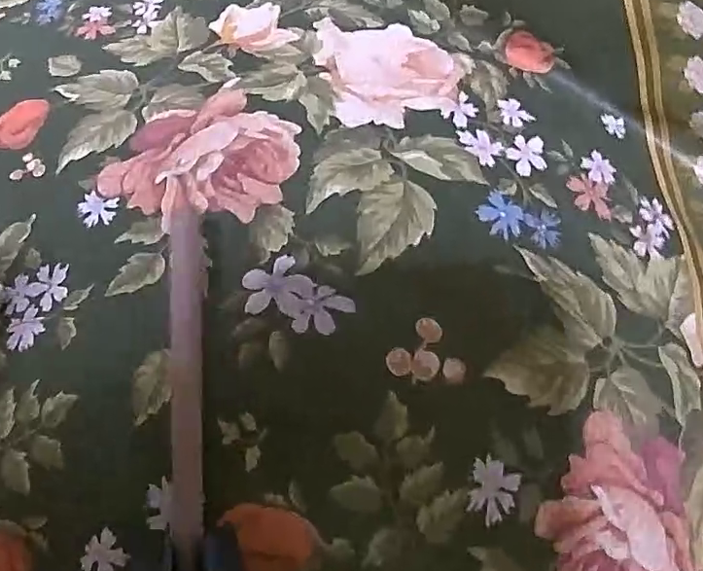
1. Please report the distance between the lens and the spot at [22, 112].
19.5 centimeters
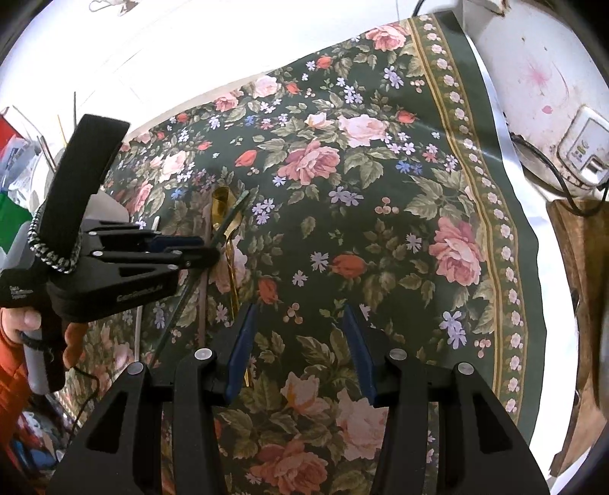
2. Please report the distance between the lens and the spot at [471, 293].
14.0 centimeters
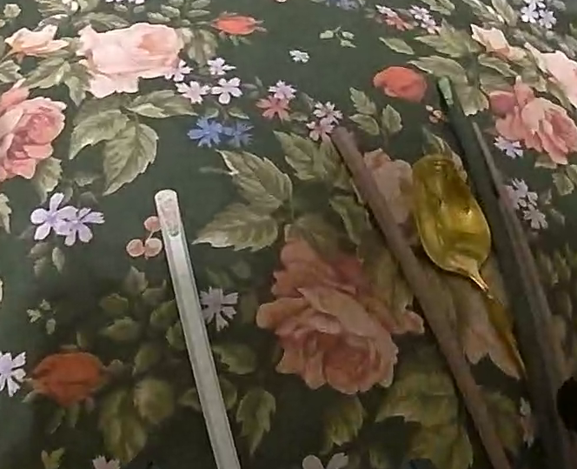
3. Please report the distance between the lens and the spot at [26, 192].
19.5 centimeters
